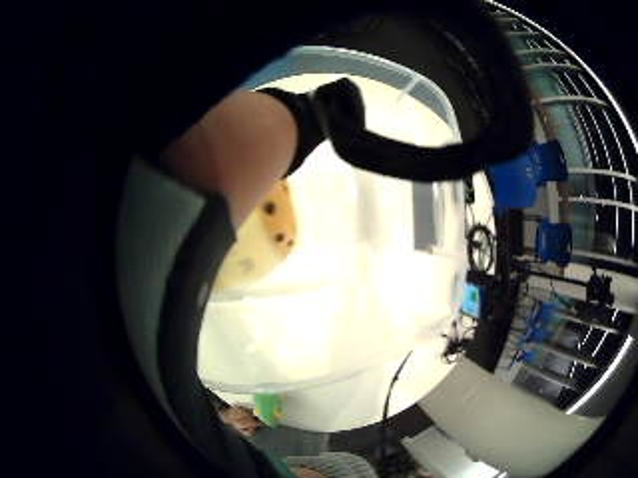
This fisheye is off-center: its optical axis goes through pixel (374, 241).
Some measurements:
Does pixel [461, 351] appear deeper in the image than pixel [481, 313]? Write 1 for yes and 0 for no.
1
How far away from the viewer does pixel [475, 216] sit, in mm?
418
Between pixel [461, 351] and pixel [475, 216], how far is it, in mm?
431
